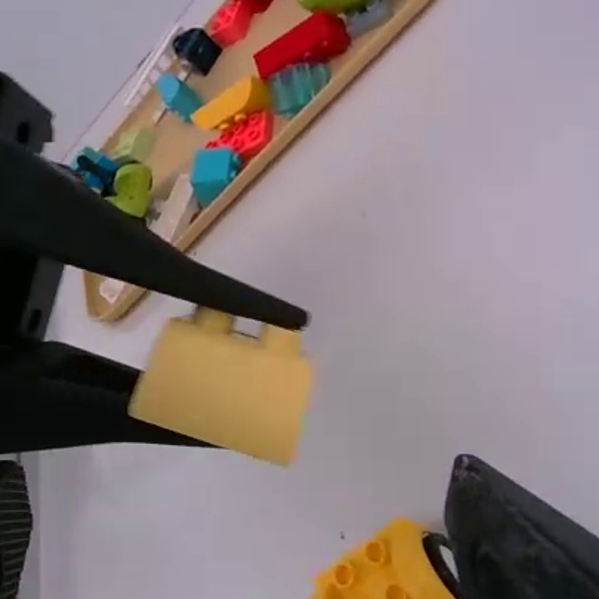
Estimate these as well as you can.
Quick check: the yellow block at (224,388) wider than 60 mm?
No.
